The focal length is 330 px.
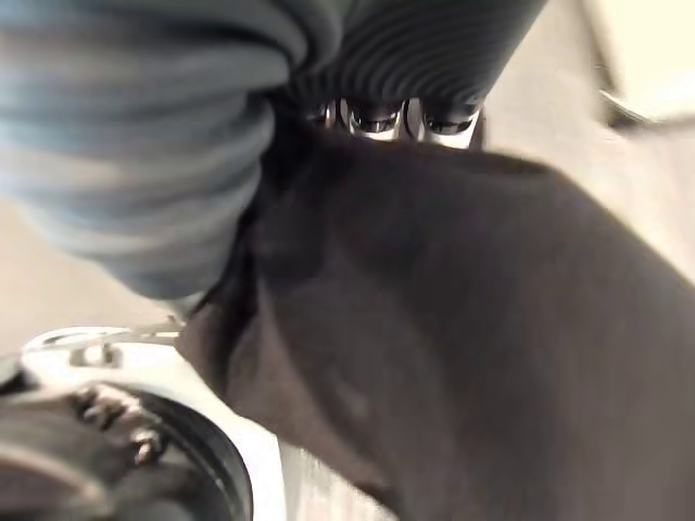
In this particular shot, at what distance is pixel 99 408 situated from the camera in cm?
17.2

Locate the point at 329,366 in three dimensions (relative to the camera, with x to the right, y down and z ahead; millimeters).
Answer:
(-2, 21, 74)

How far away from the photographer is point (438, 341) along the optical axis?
9.0 cm

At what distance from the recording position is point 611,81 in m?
0.603

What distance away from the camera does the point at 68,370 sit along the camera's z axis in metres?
0.190

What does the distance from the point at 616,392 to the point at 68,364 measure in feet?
0.842

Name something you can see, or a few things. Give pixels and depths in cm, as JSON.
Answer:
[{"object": "black cloth", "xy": [455, 326], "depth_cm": 9.3}]

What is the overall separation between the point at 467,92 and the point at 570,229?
48mm

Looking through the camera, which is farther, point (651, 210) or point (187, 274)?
point (651, 210)

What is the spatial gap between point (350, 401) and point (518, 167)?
0.251 ft

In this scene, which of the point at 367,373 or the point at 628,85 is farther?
the point at 628,85

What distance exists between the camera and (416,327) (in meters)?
0.089

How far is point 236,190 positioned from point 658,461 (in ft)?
0.381

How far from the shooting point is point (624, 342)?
9.5 centimetres

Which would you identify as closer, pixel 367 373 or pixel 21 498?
pixel 367 373

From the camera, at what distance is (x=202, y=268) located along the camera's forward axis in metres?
0.070

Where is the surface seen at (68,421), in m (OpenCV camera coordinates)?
(-0.129, 0.071, 0.156)

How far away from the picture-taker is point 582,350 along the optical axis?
92 millimetres
